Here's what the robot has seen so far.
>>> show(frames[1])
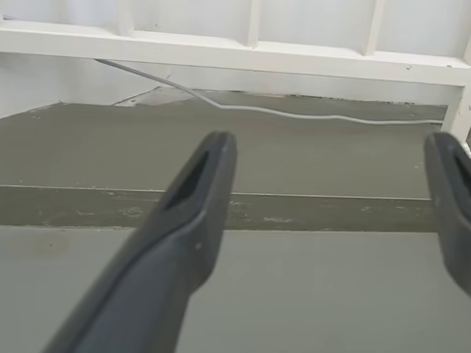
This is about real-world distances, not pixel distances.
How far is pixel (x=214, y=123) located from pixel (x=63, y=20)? around 310 mm
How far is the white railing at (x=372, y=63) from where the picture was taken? around 727 mm
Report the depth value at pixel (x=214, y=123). around 886 mm
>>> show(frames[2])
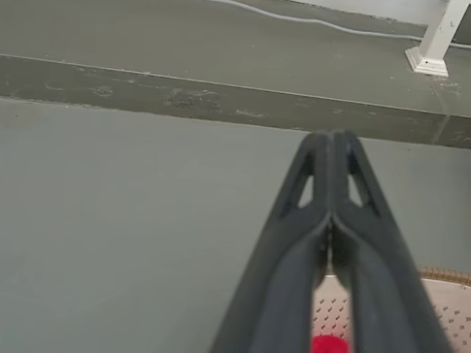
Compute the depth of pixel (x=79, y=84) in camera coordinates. around 719 mm
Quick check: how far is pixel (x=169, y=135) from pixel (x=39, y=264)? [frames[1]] around 283 mm
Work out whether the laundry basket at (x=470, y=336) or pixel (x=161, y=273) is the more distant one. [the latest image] pixel (x=161, y=273)
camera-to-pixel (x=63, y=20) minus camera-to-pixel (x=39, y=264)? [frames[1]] around 120 mm
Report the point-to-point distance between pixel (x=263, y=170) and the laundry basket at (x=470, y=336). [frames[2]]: around 351 mm
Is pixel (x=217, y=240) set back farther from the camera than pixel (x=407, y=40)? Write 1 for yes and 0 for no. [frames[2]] 0
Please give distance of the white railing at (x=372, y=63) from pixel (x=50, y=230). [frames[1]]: around 553 mm
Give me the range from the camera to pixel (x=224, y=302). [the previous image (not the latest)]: around 668 mm
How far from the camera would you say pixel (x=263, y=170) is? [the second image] around 705 mm
